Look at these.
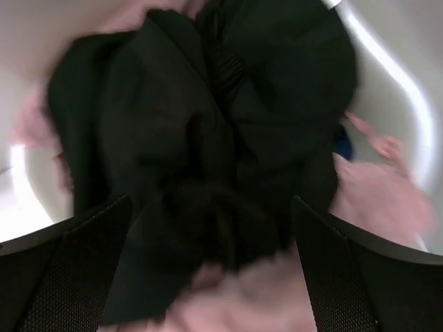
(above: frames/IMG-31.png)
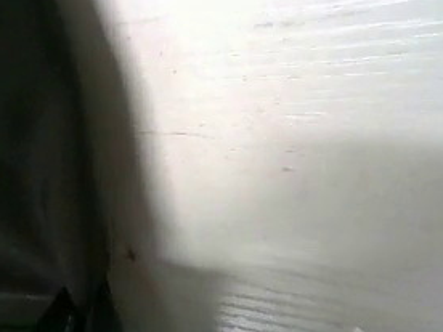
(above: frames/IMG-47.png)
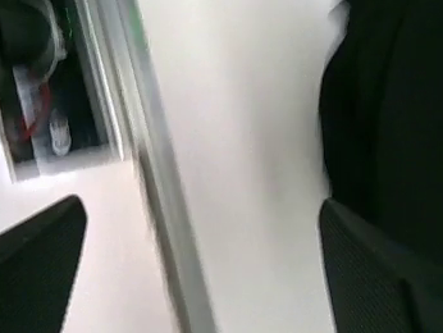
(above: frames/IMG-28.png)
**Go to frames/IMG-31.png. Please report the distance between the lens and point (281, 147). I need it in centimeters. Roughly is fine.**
21 centimetres

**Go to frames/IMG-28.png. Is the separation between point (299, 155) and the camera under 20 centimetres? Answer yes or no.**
no

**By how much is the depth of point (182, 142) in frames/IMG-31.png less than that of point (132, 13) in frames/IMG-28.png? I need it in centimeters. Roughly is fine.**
14 centimetres

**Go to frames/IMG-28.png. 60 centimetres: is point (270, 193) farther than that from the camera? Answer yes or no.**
no

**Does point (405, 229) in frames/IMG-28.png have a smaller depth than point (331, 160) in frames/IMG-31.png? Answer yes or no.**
no

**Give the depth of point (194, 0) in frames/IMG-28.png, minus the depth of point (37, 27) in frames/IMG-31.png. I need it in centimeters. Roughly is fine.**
8 centimetres

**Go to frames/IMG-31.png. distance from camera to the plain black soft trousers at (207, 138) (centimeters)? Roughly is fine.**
20 centimetres

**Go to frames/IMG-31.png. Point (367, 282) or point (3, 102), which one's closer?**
point (367, 282)

